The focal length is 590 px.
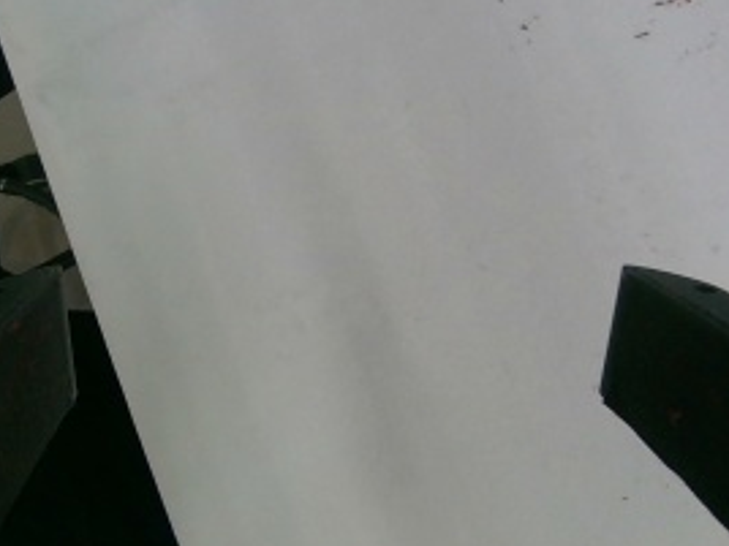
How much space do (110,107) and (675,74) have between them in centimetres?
20.7

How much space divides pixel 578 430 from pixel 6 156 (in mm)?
901

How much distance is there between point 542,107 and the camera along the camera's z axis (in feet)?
0.726

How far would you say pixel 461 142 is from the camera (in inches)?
8.67

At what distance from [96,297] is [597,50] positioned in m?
0.206

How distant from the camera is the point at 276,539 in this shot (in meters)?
0.221

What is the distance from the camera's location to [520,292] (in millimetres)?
223

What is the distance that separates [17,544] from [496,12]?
35.4cm

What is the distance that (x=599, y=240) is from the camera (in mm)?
224

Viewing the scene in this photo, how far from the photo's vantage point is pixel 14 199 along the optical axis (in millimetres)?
815

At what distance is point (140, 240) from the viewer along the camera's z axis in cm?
21.6

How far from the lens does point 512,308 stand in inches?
8.78

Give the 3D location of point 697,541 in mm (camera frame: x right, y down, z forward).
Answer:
(117, 95, 229)

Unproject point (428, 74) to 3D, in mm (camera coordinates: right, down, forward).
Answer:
(23, -73, 219)

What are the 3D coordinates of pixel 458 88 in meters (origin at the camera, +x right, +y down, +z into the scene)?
(0.033, -0.068, 0.220)

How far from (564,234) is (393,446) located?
0.099m

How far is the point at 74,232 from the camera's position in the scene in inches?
8.44

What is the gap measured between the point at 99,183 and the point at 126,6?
6.9 centimetres
